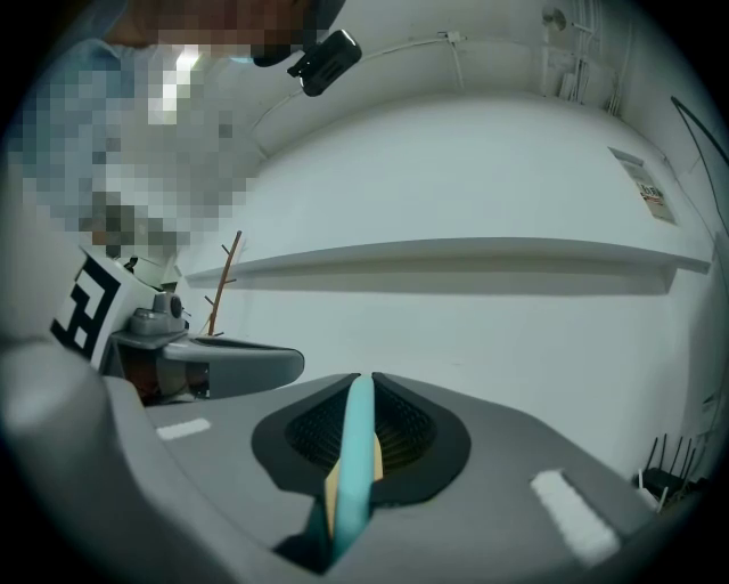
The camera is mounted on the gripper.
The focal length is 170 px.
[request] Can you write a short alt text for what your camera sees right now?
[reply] A fisheye view of a grey gripper in a white-walled room, with a blurred-out person at the upper left.
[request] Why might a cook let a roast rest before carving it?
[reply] So it keeps its juices
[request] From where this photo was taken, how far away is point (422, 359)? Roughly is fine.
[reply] Roughly 0.60m.
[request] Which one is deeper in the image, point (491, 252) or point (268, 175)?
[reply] Point (268, 175).
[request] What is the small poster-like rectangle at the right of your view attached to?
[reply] The white wall
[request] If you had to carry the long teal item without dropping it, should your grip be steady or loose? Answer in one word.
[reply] Steady
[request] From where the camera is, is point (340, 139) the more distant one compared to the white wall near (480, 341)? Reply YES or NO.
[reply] YES.
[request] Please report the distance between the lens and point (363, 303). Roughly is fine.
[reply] Roughly 0.77m.
